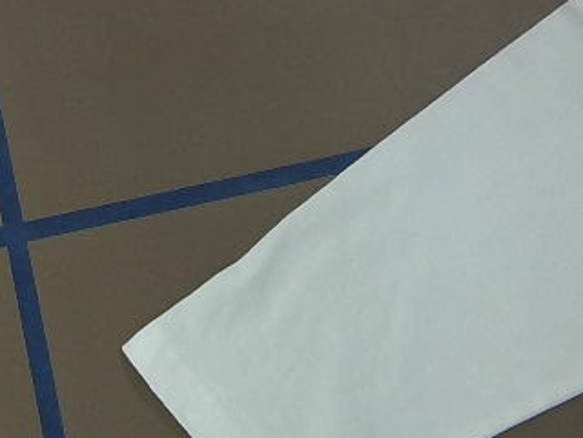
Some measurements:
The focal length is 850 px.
Report the depth value at the point at (217, 271). In centimeters, please. No need to be exact. -> 41 centimeters
How distant is the point at (339, 384) from the point at (392, 305)? In centimeters, please. No need to be exact. -> 5 centimeters
the depth at the point at (75, 73)? In centimeters, please. No need to be exact. -> 42 centimeters
Find the distance between the point at (339, 384) and the camera. In centimeters, please. No need to be exact. -> 41 centimeters
At what distance from the camera does the point at (392, 305) appear? In centimeters, please. No need to be exact. -> 42 centimeters
i need the depth for the point at (22, 391)
In centimeters, please. No need to be exact. -> 39 centimeters
Estimate the distance between the camera and the point at (336, 413). In centimeters, please. No need to be exact. -> 41 centimeters
Along the viewing direction, how far away is the point at (551, 15)? In centimeters, please. No need to be exact. -> 47 centimeters
